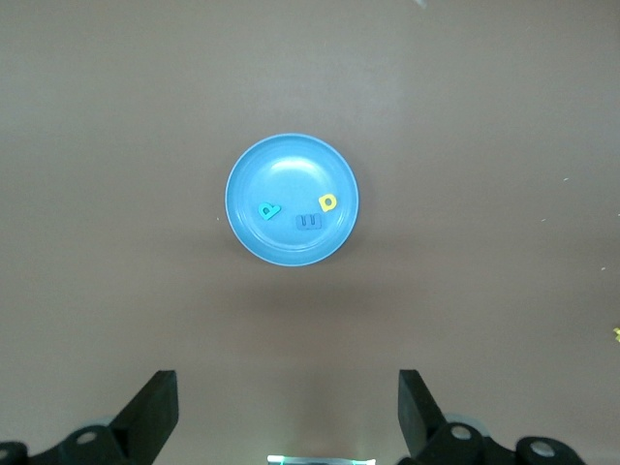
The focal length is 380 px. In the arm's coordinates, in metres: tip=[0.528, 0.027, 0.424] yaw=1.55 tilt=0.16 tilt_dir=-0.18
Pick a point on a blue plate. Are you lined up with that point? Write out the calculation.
Blue plate: pixel (292, 188)
Where the gripper would land: (313, 210)
Error right in the picture ≈ -0.032 m
Error up in the picture ≈ 0.033 m
Picture right, in the arm's axes = (cos(yaw), sin(yaw)) = (cos(1.55), sin(1.55)) = (0.021, 1.000)
Picture up, in the arm's axes = (-sin(yaw), cos(yaw)) = (-1.000, 0.021)
Move = error right × picture right + error up × picture up = -0.032 × (0.021, 1.000) + 0.033 × (-1.000, 0.021) = (-0.034, -0.031) m
New position = tip + move = (0.528, 0.027) + (-0.034, -0.031) = (0.494, -0.004) m
Distance to move = √((-0.034)² + (-0.031)²) = 0.046 m
Lined up (within 0.02 m)? 0.046 ≥ 0.02, so no
